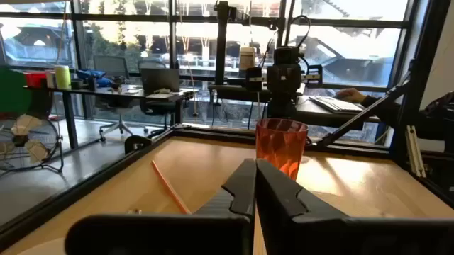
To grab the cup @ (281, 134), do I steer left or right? Right
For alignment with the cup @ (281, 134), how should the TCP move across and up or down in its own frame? Right 0.08m, down 0.09m
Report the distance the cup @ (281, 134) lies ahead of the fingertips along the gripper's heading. 0.28m
